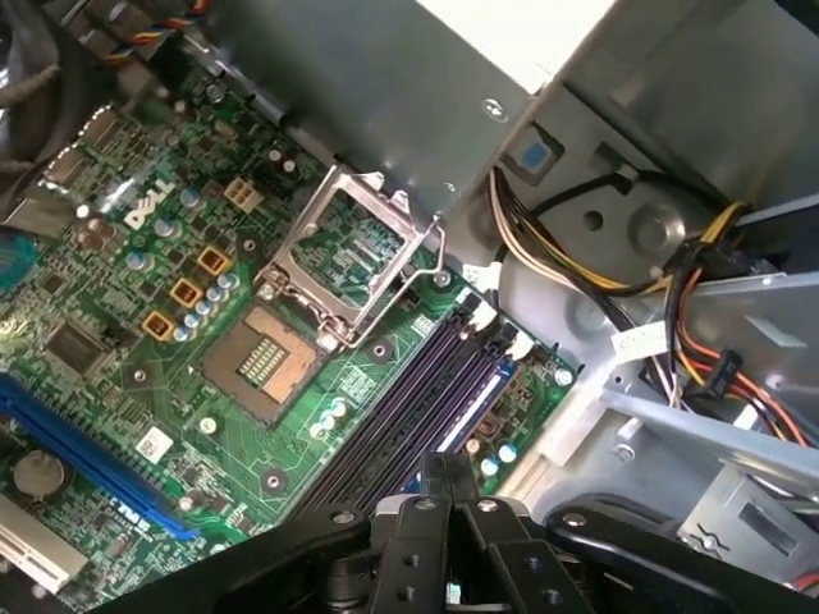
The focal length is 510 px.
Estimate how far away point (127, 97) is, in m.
0.197
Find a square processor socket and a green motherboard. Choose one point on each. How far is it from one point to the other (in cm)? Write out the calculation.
Square processor socket: at (262, 361), depth ≈ 22.4 cm
Green motherboard: at (126, 322), depth ≈ 22.1 cm
Gap across the image ≈ 6.2 cm
Depth gap = 22.4 − 22.1 = 0.3 cm
Total distance = √(gap across the image² + depth gap²) = √(6.2² + 0.3²) = 6.2 cm
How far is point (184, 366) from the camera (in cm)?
22.2
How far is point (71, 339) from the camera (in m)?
0.217
